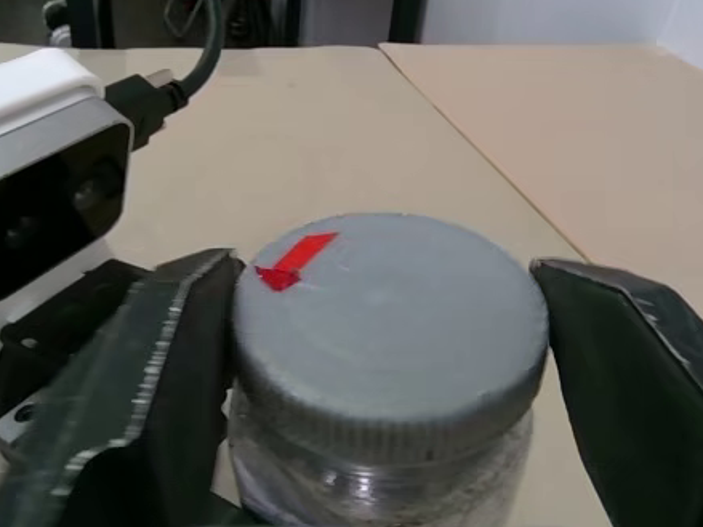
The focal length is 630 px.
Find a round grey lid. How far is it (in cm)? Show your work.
Position in the image: (389, 313)
Endpoints: (237, 338), (546, 338)
Apparent size = 546 - 237 = 309 px
Real size ≈ 4.3 cm
Depth = focal length × real size / apparent size = 630 × 4.3 / 309 = 8.8 cm
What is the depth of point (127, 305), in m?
0.075
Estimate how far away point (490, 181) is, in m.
0.475
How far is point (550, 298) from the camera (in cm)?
9.7
